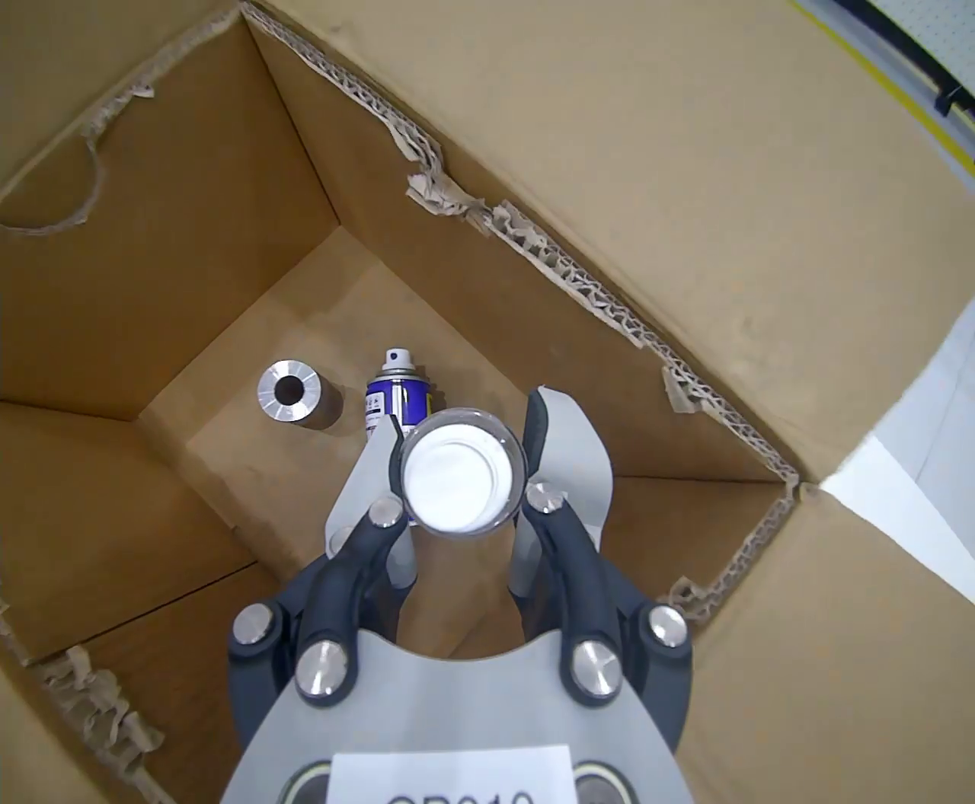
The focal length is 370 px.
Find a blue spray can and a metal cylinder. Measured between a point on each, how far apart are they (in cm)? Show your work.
Blue spray can: at (397, 388), depth: about 23.7 cm
Metal cylinder: at (297, 394), depth: about 23.8 cm
Difference across the image: about 6.5 cm
Depth difference = 23.8 - 23.7 = 0.1 cm
Straight-line distance = sqrt(difference across the image^2 + depth difference^2) = sqrt(6.5^2 + 0.1^2) = 6.5 cm
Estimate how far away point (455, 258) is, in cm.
18.9
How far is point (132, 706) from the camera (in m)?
0.123
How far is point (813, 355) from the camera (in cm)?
12.0
